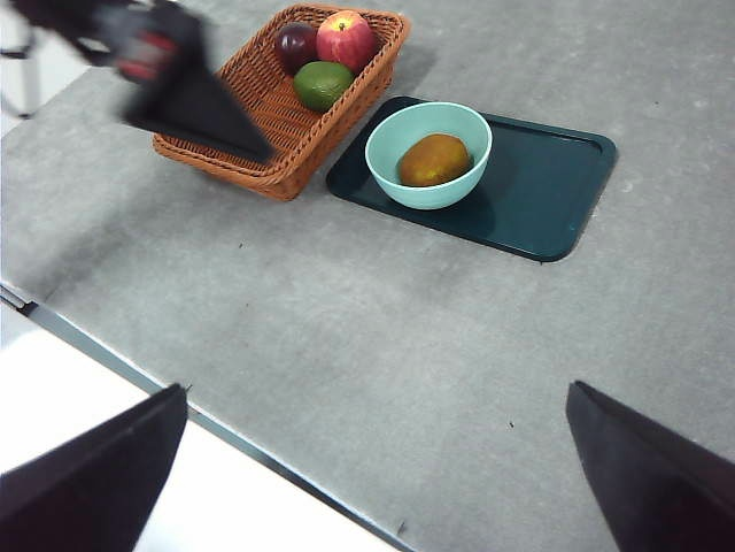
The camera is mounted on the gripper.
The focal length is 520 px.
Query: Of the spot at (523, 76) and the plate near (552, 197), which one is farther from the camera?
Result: the spot at (523, 76)
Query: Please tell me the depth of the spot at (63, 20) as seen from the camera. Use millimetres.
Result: 327 mm
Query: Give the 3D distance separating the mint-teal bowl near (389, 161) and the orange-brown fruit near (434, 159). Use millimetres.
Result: 56 mm
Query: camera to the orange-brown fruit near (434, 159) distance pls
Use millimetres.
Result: 489 mm
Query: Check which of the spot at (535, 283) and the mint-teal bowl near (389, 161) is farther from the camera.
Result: the mint-teal bowl near (389, 161)
